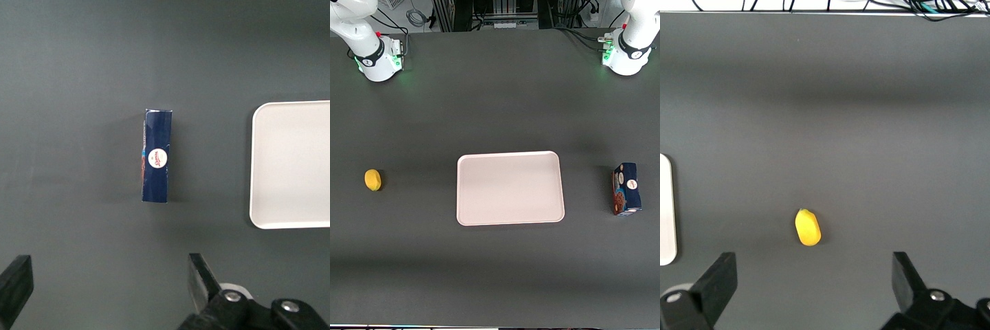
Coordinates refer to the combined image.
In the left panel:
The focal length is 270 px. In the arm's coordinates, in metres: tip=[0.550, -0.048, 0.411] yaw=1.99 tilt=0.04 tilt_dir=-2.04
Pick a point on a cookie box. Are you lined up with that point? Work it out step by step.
Cookie box: pixel (156, 156)
Spot straight below the gripper: (125, 168)
Offset right in the image ≈ 0.054 m
Offset up in the image ≈ 0.034 m
Image right, in the arm's axes = (cos(yaw), sin(yaw)) = (cos(1.99), sin(1.99)) = (-0.407, 0.913)
Image up, in the arm's axes = (-sin(yaw), cos(yaw)) = (-0.913, -0.407)
Move = offset right · image right + offset up · image up = 0.054 · (-0.407, 0.913) + 0.034 · (-0.913, -0.407) = (-0.053, 0.035) m
Goal = tip + move = (0.550, -0.048) + (-0.053, 0.035) = (0.497, -0.013) m
Length of the move = √((-0.053)² + 0.035²) = 0.064 m
Lined up (within 0.02 m)? 0.064 ≥ 0.02, so no
